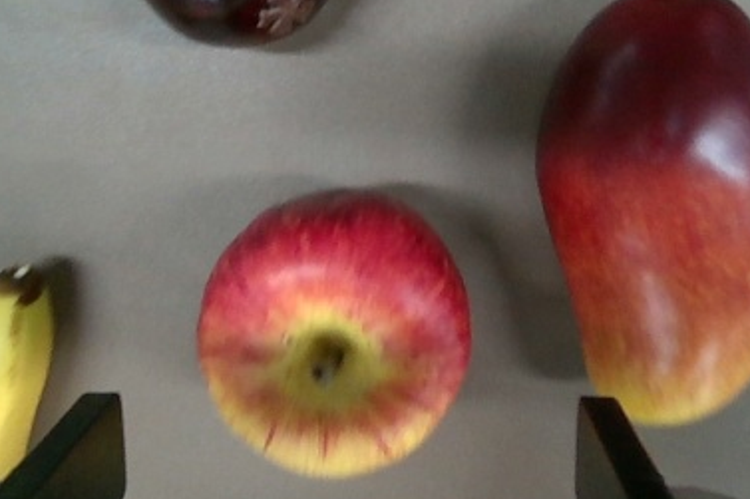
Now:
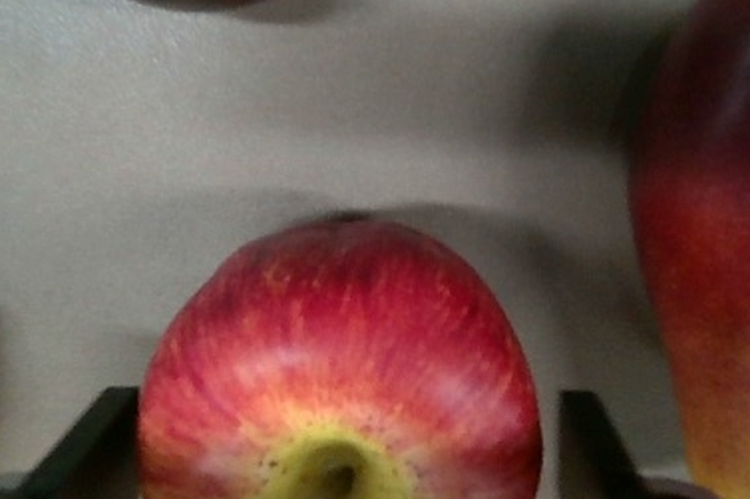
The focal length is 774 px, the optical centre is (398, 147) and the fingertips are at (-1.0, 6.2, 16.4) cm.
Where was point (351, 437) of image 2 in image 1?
[340, 320]
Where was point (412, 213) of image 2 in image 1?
[387, 189]
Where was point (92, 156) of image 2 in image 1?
[156, 151]
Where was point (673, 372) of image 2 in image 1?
[569, 294]
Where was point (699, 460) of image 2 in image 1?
[589, 354]
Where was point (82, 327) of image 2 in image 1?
[148, 277]
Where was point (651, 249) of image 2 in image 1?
[547, 205]
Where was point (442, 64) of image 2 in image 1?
[408, 81]
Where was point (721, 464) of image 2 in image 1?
[601, 354]
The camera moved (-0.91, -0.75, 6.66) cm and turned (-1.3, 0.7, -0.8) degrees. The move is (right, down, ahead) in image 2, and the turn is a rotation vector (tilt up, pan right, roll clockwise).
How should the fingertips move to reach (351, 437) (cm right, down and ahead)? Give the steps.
Match in image 1: (340, 320)
Lens distortion: small
Without the rotation = (340, 320) rotated by (1.3, -0.7, 0.8) degrees = (329, 301)
Disparity in y = 301 - 437 = -136 px
Pixels from centre = 301 - 147 = 154 px
Depth = (focal length · move down - pixels from centre · move ahead) / disparity = (774 · (-0.75) - 154 · 6.66) / (-136) = (-580.5 - 1025.64) / (-136) = -1606.14 / (-136) = 11.8 cm
Right of the camera = (x - centre x) · depth / focal length = (351 - 398) · 11.8 / 774 = -0.7 cm
Down from the camera = (y - centre y) · depth / focal length = (437 - 147) · 11.8 / 774 = 4.4 cm
From the fingertips = (right, down, depth) - fingertips = (-0.7, 4.4, 11.8) - (-1.0, 6.2, 16.4) = (0.3, -1.8, -4.6) cm
Between the fingers? no
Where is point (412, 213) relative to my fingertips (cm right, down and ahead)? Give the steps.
Match in image 1: (387, 189)
Lens distortion: small
Without the rotation = (387, 189) rotated by (1.3, -0.7, 0.8) degrees = (377, 171)
Disparity in y = 171 - 213 = -42 px
Pixels from centre = 171 - 147 = 24 px
Depth = (focal length · move down - pixels from centre · move ahead) / disparity = (774 · (-0.75) - 24 · 6.66) / (-42) = (-580.5 - 159.84) / (-42) = -740.34 / (-42) = 17.6 cm
Right of the camera = (x - centre x) · depth / focal length = (412 - 398) · 17.6 / 774 = 0.3 cm
Down from the camera = (y - centre y) · depth / focal length = (213 - 147) · 17.6 / 774 = 1.5 cm
From the fingertips = (right, down, depth) - fingertips = (0.3, 1.5, 17.6) - (-1.0, 6.2, 16.4) = (1.3, -4.7, 1.2) cm
Between the fingers? no
